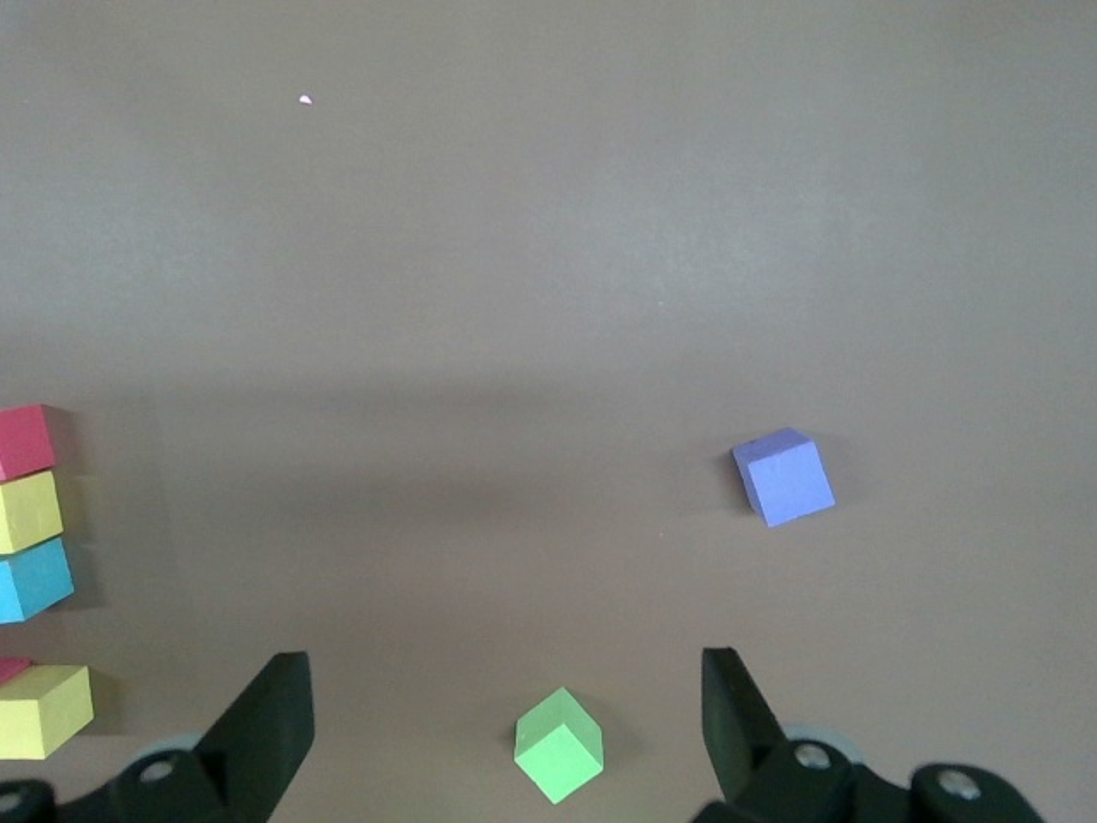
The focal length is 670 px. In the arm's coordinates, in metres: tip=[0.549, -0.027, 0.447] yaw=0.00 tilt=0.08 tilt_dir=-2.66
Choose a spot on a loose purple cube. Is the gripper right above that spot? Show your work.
Loose purple cube: pixel (784, 475)
Going straight down, the gripper lands at: (569, 405)
Offset right in the image ~ 0.180 m
Offset up in the image ~ -0.052 m
Image right, in the arm's axes = (cos(yaw), sin(yaw)) = (cos(0.00), sin(0.00)) = (1.000, 0.000)
Image up, in the arm's axes = (-sin(yaw), cos(yaw)) = (0.000, 1.000)
Move = offset right * image right + offset up * image up = 0.180 * (1.000, 0.000) + (-0.052) * (0.000, 1.000) = (0.180, -0.052) m
New position = tip + move = (0.549, -0.027) + (0.180, -0.052) = (0.729, -0.079) m
Length of the move = sqrt(0.180**2 + (-0.052)**2) = 0.187 m
Lined up (within 0.02 m)? 0.187 >= 0.02, so no
